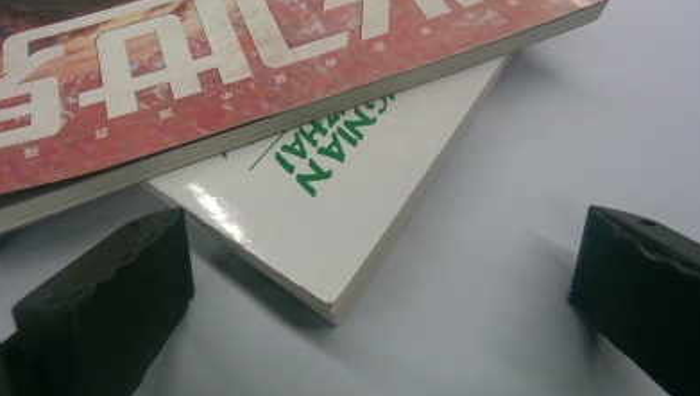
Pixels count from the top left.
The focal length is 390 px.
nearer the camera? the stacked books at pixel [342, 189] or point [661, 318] Point [661, 318].
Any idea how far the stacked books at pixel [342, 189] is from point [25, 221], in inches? Approximately 2.7 inches.
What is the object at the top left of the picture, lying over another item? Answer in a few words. A red book or magazine
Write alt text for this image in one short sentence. A red publication with large white lettering rests on a white book with green lettering, with two dark gripper fingers in the foreground.
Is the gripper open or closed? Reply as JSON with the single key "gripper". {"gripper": "open"}
